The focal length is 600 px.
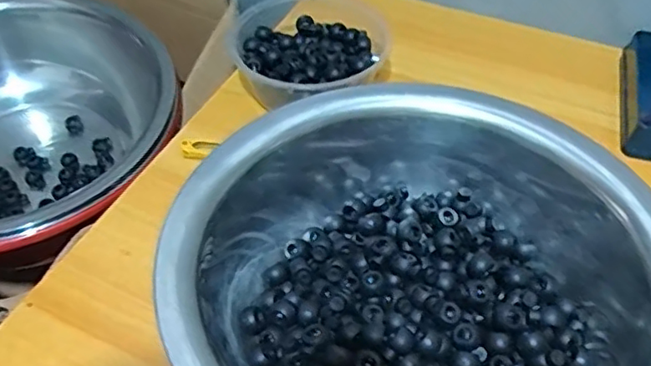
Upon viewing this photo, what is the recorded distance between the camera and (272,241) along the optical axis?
1.409 feet

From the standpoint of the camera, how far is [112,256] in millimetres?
445

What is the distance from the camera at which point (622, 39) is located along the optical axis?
2.053 feet

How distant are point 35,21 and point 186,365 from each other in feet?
1.762

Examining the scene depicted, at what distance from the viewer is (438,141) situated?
0.447m

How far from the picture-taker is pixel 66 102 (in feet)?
2.239

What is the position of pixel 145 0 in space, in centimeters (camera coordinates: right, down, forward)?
(-23.7, -23.6, 80.7)

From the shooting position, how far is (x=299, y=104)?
42.5 cm

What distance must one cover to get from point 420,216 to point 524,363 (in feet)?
0.417

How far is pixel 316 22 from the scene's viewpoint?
1.995 feet

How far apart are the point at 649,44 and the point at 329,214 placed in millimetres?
375

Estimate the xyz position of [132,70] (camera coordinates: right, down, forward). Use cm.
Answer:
(-20.1, -11.5, 63.2)

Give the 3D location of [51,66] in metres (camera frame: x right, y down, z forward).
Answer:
(-0.306, -0.128, 0.675)

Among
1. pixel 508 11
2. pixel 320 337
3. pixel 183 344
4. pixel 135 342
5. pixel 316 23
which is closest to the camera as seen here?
pixel 183 344

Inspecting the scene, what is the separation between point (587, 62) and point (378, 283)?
0.366 meters

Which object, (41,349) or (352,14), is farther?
(352,14)

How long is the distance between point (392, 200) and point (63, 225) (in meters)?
0.274

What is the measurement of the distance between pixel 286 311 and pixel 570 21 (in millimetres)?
456

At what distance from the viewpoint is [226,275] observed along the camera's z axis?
381 mm

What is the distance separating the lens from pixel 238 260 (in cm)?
39.5

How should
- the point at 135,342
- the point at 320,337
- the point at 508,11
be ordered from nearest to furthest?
the point at 320,337
the point at 135,342
the point at 508,11

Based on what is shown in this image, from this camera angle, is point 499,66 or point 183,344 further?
point 499,66
